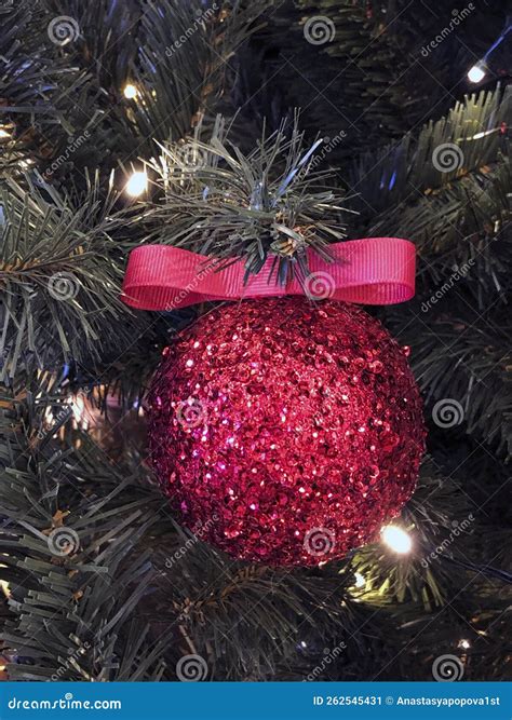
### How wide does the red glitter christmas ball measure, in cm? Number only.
9.8

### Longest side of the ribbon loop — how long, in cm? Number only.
10.7

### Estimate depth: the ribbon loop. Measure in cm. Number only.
46.5

